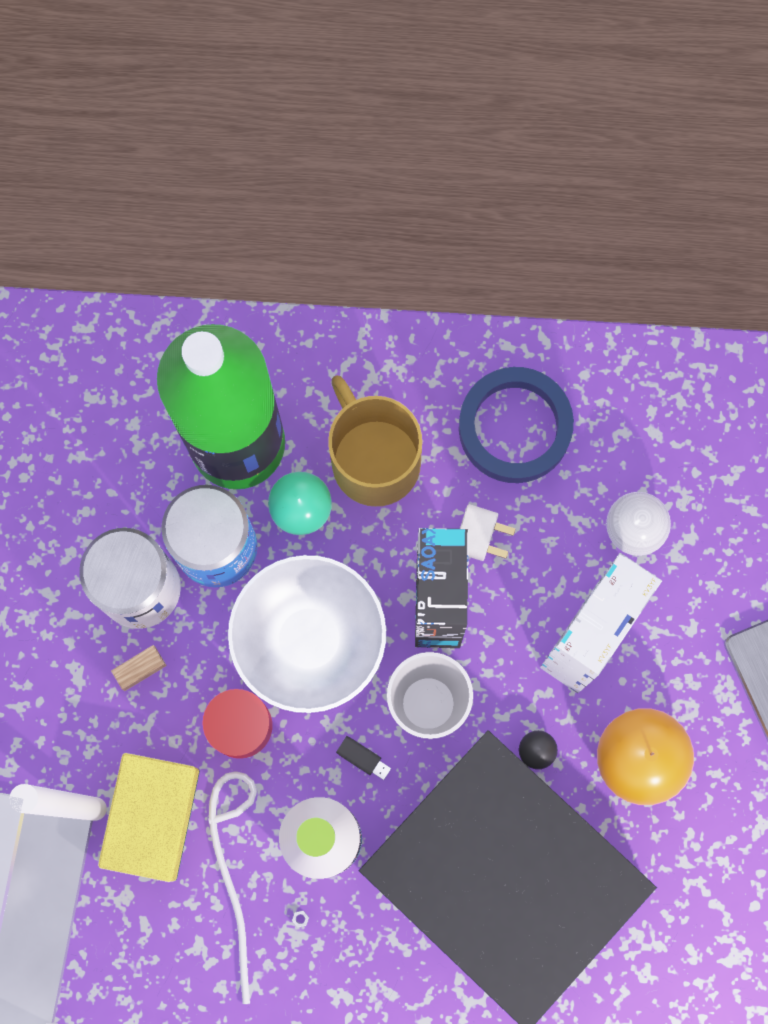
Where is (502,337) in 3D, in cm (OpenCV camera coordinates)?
(11.0, -16.1, 169.4)

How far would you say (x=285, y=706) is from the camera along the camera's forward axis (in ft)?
5.217

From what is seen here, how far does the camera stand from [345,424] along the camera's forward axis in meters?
1.636

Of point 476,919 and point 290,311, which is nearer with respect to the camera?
point 476,919

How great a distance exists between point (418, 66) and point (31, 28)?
56.2cm

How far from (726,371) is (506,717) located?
0.379 metres

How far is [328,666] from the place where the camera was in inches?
64.39

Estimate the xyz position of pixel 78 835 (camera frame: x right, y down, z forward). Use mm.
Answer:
(-267, 283, 1602)

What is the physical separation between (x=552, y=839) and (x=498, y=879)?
0.057 meters

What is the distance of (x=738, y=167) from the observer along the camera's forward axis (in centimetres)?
260.1

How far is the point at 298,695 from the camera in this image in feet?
5.313

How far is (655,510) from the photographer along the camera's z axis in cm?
160.9

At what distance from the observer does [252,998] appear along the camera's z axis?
5.208 ft

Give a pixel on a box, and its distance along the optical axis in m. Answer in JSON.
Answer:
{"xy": [441, 587], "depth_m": 1.475}

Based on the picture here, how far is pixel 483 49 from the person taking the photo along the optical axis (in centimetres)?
263.6

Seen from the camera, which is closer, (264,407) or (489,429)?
(264,407)

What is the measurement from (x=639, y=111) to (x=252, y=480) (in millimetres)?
1214

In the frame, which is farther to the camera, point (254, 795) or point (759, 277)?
point (759, 277)
